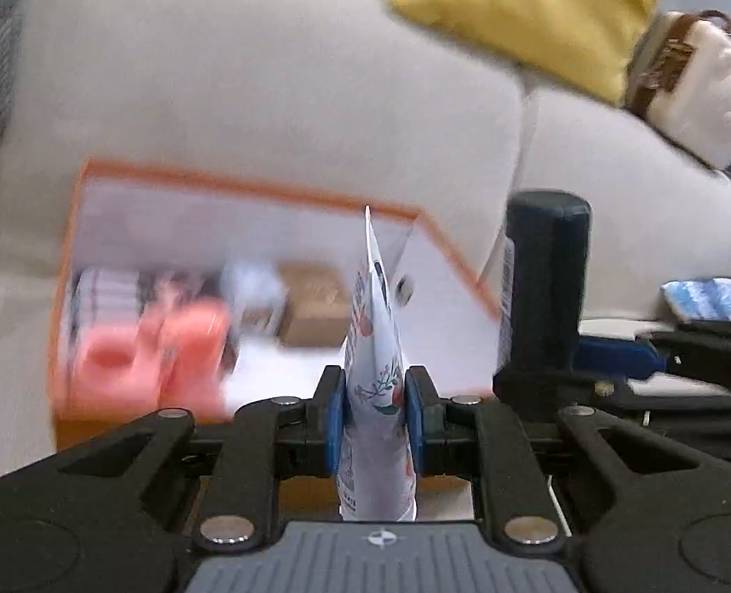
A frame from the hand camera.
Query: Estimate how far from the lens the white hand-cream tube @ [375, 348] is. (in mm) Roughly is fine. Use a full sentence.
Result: The estimated depth of the white hand-cream tube @ [375, 348] from the camera is 119mm.
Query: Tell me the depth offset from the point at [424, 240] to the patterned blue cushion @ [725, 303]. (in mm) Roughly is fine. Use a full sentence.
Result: In this image, the patterned blue cushion @ [725, 303] is behind the point at [424, 240] by roughly 253mm.
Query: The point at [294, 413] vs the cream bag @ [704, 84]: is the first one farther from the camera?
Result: Nope
